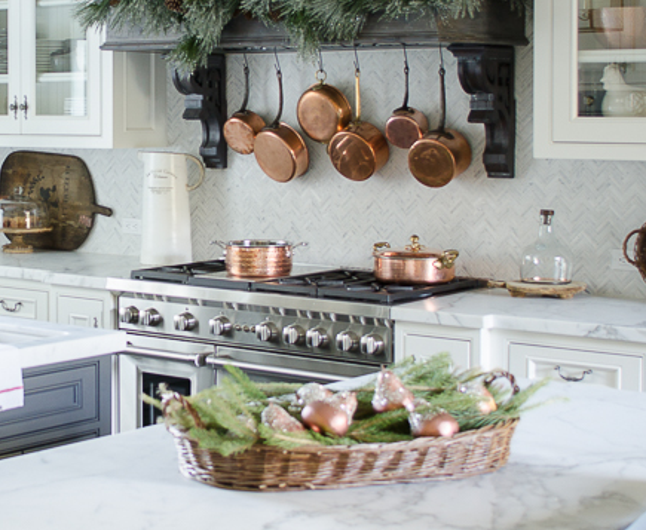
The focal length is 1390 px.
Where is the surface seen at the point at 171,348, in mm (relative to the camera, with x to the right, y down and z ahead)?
(-520, 286, 4780)

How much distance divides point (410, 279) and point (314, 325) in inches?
14.5

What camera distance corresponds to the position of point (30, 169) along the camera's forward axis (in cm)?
601

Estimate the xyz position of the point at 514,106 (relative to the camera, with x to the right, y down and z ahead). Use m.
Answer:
(0.63, -0.53, 4.67)

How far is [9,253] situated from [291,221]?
1.27 metres

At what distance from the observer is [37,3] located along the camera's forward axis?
5390 millimetres

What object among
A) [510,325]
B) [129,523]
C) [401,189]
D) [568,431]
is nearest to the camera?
[129,523]

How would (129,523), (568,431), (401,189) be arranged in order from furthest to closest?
(401,189)
(568,431)
(129,523)

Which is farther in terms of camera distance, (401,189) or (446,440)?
(401,189)

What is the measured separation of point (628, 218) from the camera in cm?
453

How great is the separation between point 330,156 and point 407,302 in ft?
2.87

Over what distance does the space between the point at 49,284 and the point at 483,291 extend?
1.64 m

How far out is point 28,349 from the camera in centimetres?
346

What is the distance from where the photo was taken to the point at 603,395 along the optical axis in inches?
119

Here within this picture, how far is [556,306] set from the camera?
4.28 meters

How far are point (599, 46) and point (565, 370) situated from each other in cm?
95

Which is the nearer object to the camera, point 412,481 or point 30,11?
point 412,481

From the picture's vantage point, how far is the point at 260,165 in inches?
204

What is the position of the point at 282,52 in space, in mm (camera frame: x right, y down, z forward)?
(-147, -783, 5124)

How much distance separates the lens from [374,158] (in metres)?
4.91

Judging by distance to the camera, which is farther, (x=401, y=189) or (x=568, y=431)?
(x=401, y=189)

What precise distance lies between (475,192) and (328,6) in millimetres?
894

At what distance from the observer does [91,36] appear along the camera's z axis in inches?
207
